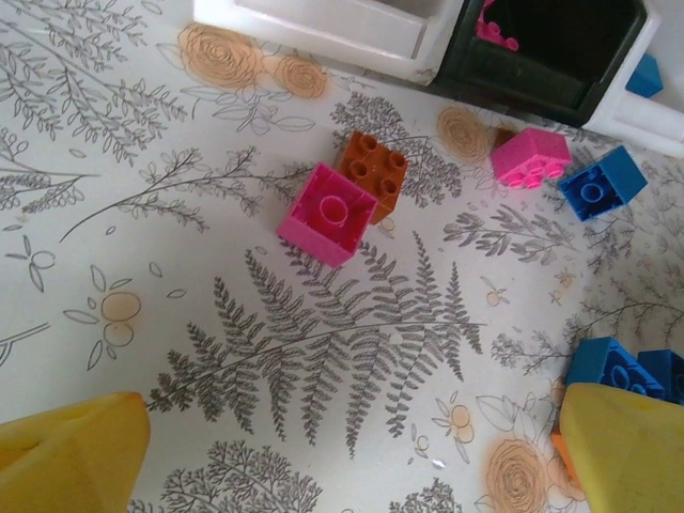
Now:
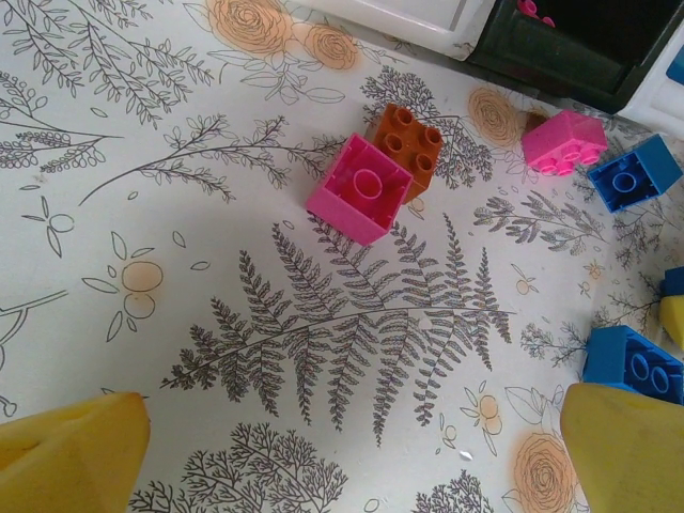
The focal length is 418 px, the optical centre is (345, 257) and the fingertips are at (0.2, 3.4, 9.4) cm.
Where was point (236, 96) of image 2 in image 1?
[209, 130]
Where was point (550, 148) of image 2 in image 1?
[517, 163]
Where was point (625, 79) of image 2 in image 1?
[586, 96]
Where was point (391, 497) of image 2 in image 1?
[365, 507]
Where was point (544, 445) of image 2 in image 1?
[516, 451]
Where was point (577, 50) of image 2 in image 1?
[539, 71]
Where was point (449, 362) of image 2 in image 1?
[420, 375]
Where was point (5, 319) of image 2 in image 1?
out of view
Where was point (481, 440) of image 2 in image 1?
[453, 448]
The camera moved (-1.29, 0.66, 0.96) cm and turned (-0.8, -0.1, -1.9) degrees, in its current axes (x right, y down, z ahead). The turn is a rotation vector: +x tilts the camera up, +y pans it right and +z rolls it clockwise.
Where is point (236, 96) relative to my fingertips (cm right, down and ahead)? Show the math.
Match in image 1: (209, 130)
Lens distortion: small
With the camera's turn undone = (209, 130) rotated by (0.8, 0.1, 1.9) degrees = (214, 119)
Parallax in y = 119 - 96 = 23 px
Pixels from centre = 119 - 257 = -138 px
Depth = (focal length * move down - pixels from centre * move ahead) / parallax = (418 * 0.66 - (-138) * 0.96) / 23 = (275.88 - (-132.48)) / 23 = 408.36 / 23 = 17.8 cm
Right of the camera = (x - centre x) * depth / focal length = (236 - 345) * 17.8 / 418 = -4.6 cm
Down from the camera = (y - centre y) * depth / focal length = (96 - 257) * 17.8 / 418 = -6.9 cm
Offset = (right, down, depth) - fingertips = (-4.6, -6.9, 17.8) - (0.2, 3.4, 9.4) = (-4.8, -10.3, 8.4) cm
Is that point where the fingertips would close? no
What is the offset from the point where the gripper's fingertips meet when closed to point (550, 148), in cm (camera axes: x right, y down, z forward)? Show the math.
Match in image 1: (517, 163)
Lens distortion: small, but the shift is too small to rely on once the turn is undone
Depth: about 23.3 cm
Right of the camera: about 11.6 cm
Down from the camera: about -6.2 cm
Offset = (right, down, depth) - fingertips = (11.6, -6.2, 23.3) - (0.2, 3.4, 9.4) = (11.4, -9.6, 13.9) cm
Is that point where the fingertips would close? no
